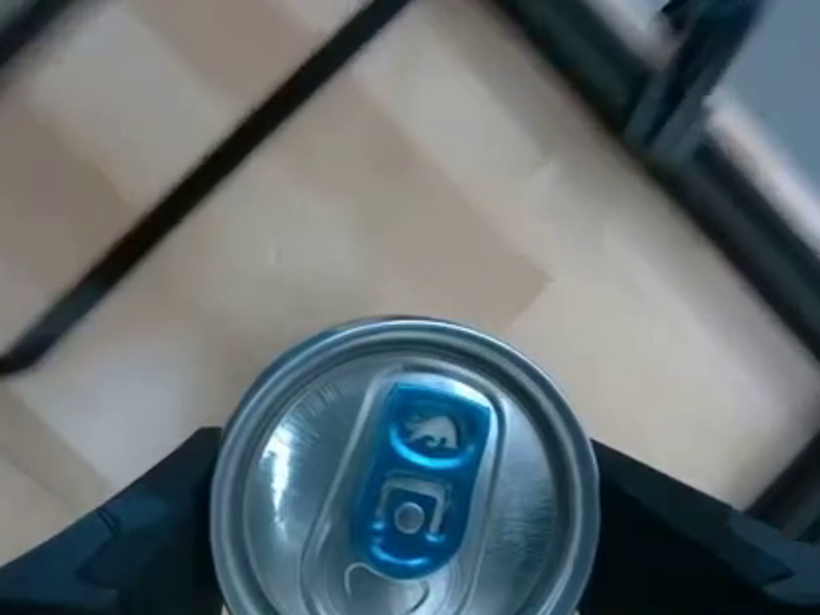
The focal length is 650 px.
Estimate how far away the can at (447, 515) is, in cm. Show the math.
True span: about 5.1 cm
Opposite edges: (211, 515), (598, 515)
Span in pixels = 598 - 211 = 387 px
Depth = focal length * true span / span in pixels = 650 * 5.1 / 387 = 8.6 cm
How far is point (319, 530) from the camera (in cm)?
8.5
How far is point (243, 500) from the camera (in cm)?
8.5
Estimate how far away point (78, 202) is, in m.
0.227
